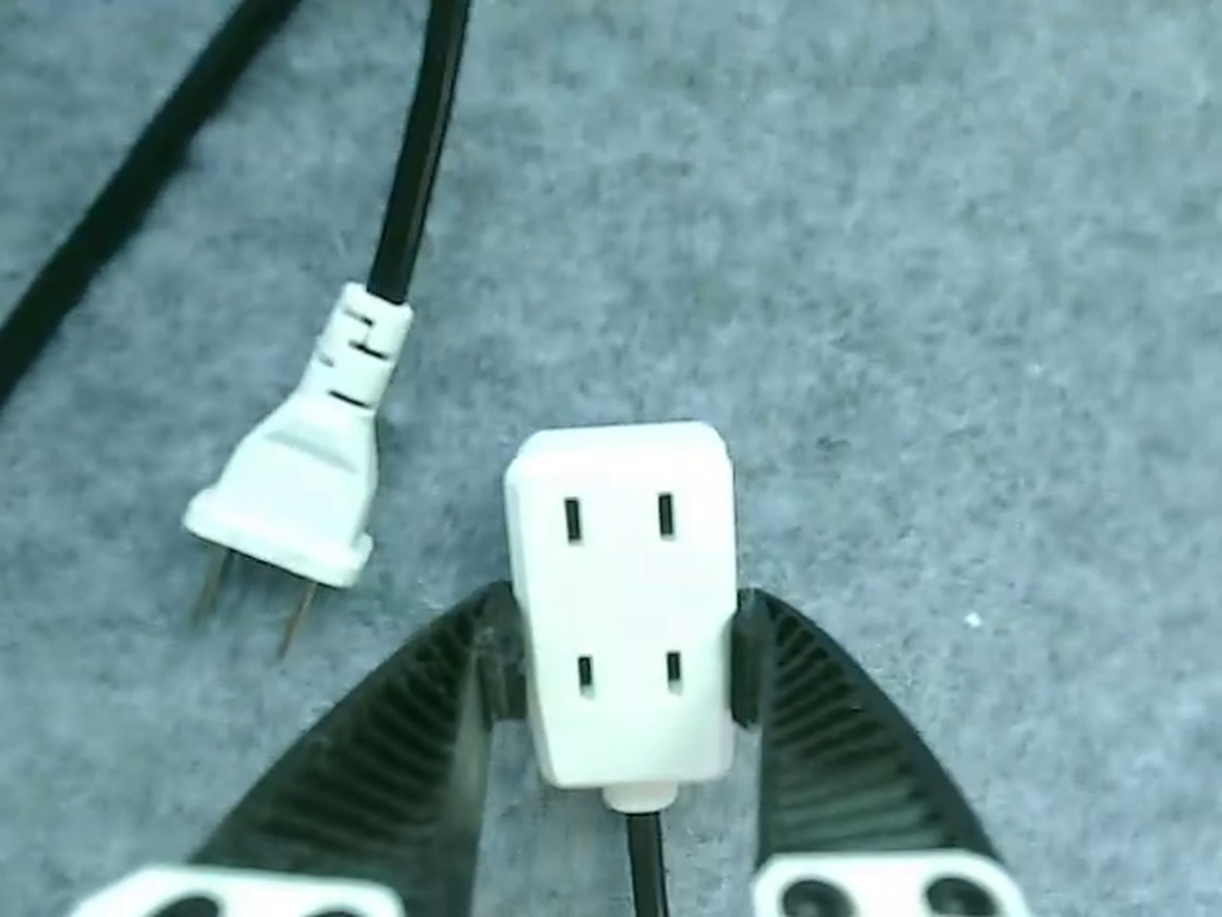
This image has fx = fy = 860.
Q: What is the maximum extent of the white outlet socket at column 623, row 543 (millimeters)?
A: about 49 mm
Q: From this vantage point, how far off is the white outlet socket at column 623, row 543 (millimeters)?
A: about 110 mm
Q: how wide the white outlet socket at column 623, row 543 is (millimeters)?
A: about 28 mm
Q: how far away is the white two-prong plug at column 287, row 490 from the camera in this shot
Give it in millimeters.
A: about 113 mm
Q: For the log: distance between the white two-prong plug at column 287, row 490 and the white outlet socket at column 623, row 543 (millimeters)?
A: about 45 mm
